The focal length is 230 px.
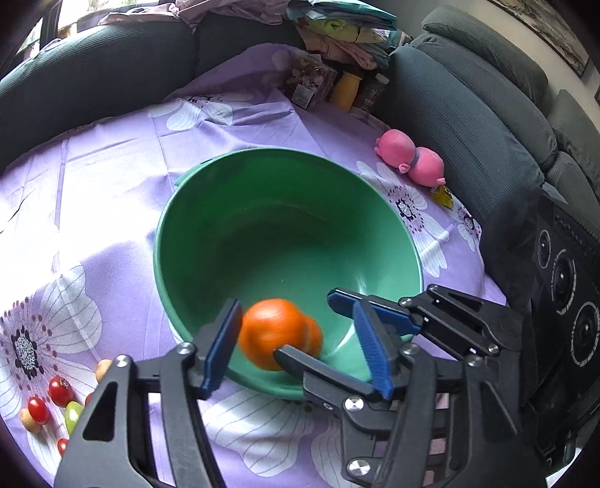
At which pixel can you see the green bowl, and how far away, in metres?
[262, 151], 0.198 metres

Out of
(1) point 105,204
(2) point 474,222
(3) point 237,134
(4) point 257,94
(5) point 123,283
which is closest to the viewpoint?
(5) point 123,283

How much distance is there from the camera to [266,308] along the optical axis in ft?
0.440

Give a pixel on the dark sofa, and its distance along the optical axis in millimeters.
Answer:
[468, 124], 455 millimeters

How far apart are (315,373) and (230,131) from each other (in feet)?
1.118

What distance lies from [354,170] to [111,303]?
39.4cm

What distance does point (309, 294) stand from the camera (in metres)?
0.218

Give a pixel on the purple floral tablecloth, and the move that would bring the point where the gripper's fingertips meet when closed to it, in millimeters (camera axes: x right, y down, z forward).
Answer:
(112, 169), offset (-249, -136, 85)

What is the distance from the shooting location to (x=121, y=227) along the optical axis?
173 millimetres

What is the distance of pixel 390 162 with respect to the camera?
454 millimetres

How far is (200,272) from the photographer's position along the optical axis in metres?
0.179

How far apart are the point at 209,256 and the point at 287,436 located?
0.525 ft

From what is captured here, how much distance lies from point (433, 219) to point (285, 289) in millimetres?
369

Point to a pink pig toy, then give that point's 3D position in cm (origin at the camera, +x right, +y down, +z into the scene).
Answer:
(410,160), at (24.0, -18.7, 43.8)

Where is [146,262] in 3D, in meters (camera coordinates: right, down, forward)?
(-0.125, 0.013, 0.156)

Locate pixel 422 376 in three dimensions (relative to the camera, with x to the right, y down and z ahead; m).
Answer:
(0.042, 0.044, 0.061)

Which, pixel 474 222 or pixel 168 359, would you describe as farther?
pixel 474 222

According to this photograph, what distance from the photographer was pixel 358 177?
0.215 meters

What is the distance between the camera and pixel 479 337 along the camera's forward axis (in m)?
0.089

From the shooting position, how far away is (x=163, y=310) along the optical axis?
0.142 meters

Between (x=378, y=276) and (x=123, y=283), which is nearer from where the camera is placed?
(x=123, y=283)
